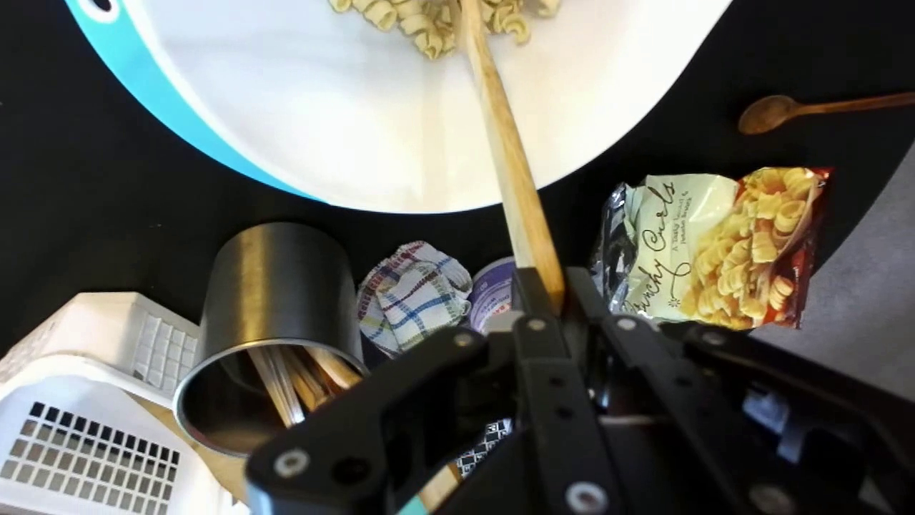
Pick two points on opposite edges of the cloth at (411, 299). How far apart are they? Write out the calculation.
Physical size ~ 13.2 cm
Edges: (371, 340), (452, 259)
Size in the image = sqrt((452 - 371)**2 + (340 - 259)**2) = 115 px
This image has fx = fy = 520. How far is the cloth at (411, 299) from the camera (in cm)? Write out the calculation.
Distance from the camera = focal length * physical size / size in the image = 520 * 13.2 / 115 = 59.7 cm
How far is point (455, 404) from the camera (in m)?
0.119
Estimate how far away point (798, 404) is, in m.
0.105
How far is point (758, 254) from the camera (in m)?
0.591
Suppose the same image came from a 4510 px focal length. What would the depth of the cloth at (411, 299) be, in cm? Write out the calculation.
Distance from the camera = focal length * physical size / size in the image = 4510 * 13.2 / 115 = 517.7 cm
